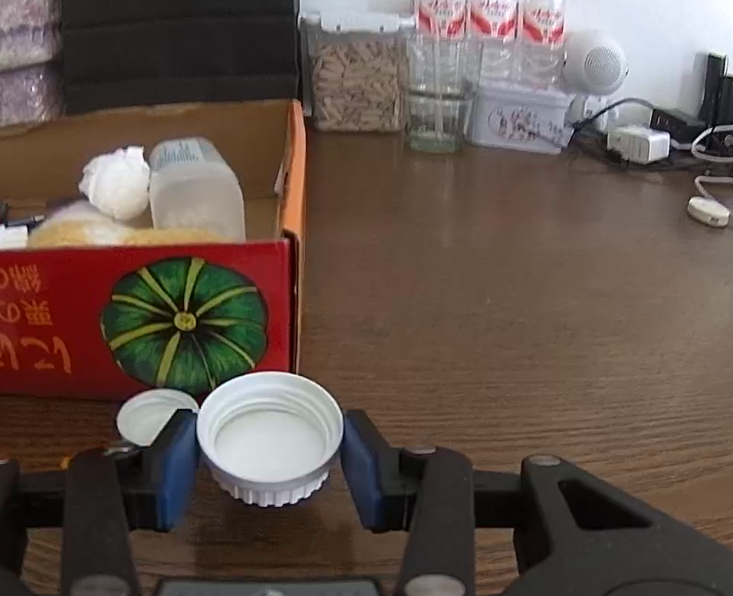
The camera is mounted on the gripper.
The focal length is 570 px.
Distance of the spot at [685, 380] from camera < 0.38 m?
Yes
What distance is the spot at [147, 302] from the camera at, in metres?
0.180 m
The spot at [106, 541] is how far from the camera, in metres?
0.062 m
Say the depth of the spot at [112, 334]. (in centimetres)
18.5 cm
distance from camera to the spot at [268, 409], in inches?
5.7 in
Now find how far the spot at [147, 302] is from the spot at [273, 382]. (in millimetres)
61 mm
